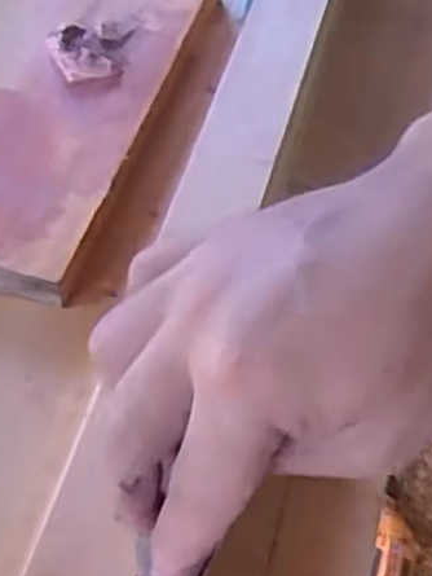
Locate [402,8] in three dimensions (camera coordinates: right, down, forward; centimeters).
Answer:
(14.2, -21.3, 69.2)

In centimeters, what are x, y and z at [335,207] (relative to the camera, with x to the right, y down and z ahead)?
(3.5, -2.4, 26.7)

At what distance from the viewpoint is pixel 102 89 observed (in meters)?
0.535

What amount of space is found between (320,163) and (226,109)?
133mm

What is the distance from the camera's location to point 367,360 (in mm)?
242

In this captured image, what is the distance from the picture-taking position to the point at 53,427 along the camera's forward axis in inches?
17.06

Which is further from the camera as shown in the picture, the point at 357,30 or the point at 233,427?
the point at 357,30

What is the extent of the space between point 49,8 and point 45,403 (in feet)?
0.891

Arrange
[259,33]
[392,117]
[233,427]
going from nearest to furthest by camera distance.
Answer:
[233,427]
[259,33]
[392,117]

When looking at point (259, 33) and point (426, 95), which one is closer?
point (259, 33)

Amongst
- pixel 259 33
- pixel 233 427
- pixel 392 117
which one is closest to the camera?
pixel 233 427

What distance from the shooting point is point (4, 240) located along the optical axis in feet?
1.541

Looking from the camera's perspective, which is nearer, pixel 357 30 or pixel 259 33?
pixel 259 33

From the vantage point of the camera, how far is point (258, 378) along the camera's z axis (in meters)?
0.243

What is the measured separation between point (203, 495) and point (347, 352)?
0.202 feet

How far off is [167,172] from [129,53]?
8.4cm

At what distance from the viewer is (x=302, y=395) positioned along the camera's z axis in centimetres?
24.3

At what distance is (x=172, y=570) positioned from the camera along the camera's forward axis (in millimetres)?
276

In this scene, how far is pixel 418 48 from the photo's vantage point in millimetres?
685

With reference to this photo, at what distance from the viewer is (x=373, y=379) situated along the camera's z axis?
0.242m

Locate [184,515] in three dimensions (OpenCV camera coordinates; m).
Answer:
(-0.010, 0.068, 0.269)

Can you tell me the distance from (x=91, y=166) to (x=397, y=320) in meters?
0.294
